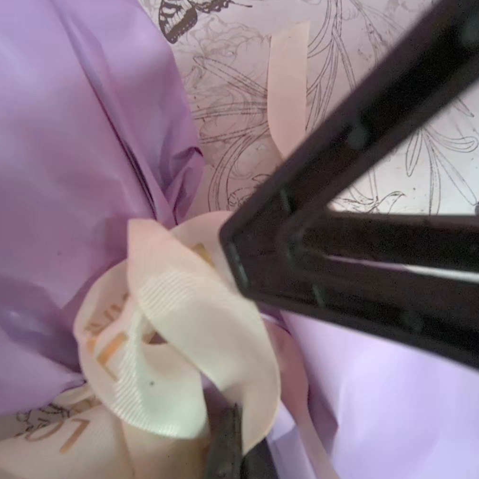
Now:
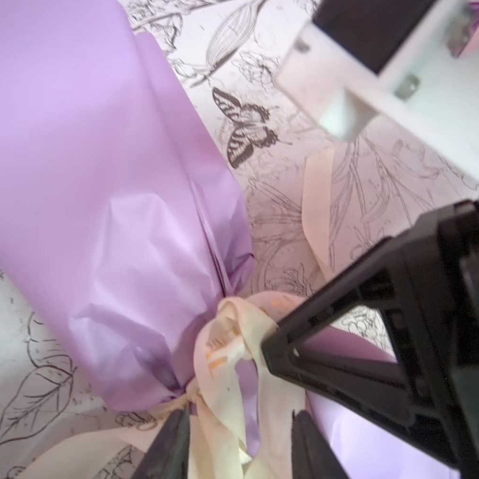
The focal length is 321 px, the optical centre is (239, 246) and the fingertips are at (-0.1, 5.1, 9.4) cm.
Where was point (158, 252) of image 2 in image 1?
[10, 140]
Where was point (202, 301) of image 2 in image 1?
[117, 225]
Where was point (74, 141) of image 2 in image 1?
out of view
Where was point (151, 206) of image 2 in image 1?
out of view
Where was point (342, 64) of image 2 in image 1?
out of view
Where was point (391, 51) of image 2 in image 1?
out of view
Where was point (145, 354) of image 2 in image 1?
[25, 321]
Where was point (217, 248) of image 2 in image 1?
[132, 136]
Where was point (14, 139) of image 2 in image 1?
out of view
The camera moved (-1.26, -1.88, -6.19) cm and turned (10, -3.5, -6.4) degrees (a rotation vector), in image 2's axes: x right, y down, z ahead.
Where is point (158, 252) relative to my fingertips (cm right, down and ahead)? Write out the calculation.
Same point in image 1: (10, 140)
Lens distortion: small
With the camera's turn undone = (10, 140) rotated by (-10, 3.5, 6.4) degrees = (57, 181)
Shift in x = 57 - 158 = -101 px
Pixels from centre = 57 - 239 = -182 px
Depth = (focal length * move right - pixels from centre * move ahead) / shift = (321 * (-1.26) - (-182) * (-6.19)) / (-101) = (-404.46 - 1126.58) / (-101) = -1531.04 / (-101) = 15.2 cm
Right of the camera = (x - centre x) * depth / focal length = (158 - 239) * 15.2 / 321 = -3.8 cm
Down from the camera = (y - centre y) * depth / focal length = (252 - 246) * 15.2 / 321 = 0.3 cm
From the fingertips = (right, down, depth) - fingertips = (-3.8, 0.3, 15.2) - (-0.1, 5.1, 9.4) = (-3.7, -4.8, 5.8) cm
Between the fingers? no
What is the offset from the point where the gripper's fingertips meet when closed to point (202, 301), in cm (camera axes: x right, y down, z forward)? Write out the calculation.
Same point in image 1: (117, 225)
Lens distortion: small
With the camera's turn undone = (117, 225) rotated by (-10, 3.5, 6.4) degrees = (139, 269)
Shift in x = 139 - 202 = -63 px
Pixels from centre = 139 - 239 = -100 px
Depth = (focal length * move right - pixels from centre * move ahead) / shift = (321 * (-1.26) - (-100) * (-6.19)) / (-63) = (-404.46 - 619) / (-63) = -1023.46 / (-63) = 16.2 cm
Right of the camera ≈ -1.9 cm
Down from the camera ≈ 2.6 cm
From the fingertips = (right, down, depth) - fingertips = (-1.9, 2.6, 16.2) - (-0.1, 5.1, 9.4) = (-1.8, -2.5, 6.8) cm
Between the fingers? no
